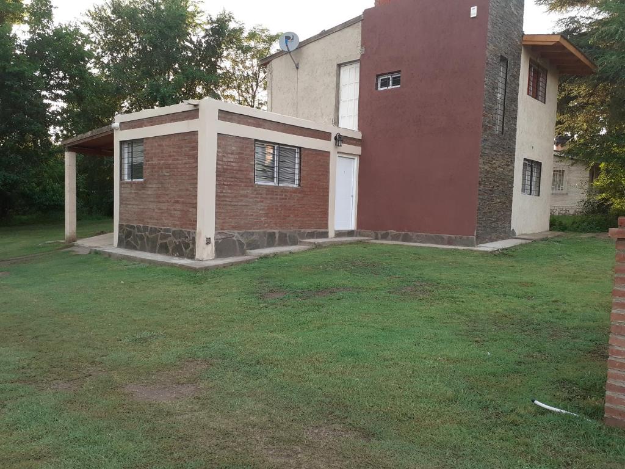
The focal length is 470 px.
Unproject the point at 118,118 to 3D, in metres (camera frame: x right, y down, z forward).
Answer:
(-4.97, -2.98, 12.07)

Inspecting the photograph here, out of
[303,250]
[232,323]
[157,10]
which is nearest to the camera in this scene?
[232,323]

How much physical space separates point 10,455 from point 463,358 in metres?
3.41

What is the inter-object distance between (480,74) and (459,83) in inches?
21.8

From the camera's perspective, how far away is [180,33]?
25469mm

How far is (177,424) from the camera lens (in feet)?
10.1

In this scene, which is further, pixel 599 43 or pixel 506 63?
pixel 599 43

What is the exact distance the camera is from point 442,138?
12.4 metres

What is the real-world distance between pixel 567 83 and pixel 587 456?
1949 centimetres

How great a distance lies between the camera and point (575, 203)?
26.2 meters

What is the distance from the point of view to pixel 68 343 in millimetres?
4891

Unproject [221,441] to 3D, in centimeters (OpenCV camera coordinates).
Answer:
(-55, 126, 286)

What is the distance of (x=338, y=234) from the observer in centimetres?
1368

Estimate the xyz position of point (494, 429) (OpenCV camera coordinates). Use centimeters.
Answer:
(114, 122, 295)

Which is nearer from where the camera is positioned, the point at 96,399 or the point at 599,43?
the point at 96,399

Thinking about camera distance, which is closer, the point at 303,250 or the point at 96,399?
the point at 96,399

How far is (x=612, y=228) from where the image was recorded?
9.35 ft

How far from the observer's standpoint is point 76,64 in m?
22.1

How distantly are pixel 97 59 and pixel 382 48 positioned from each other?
19.3 metres

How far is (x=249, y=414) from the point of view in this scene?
3.20 m

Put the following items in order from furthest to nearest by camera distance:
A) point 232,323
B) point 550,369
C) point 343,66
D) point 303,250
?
point 343,66, point 303,250, point 232,323, point 550,369

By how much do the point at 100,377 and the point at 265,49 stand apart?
3044 centimetres

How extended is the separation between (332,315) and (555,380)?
105 inches
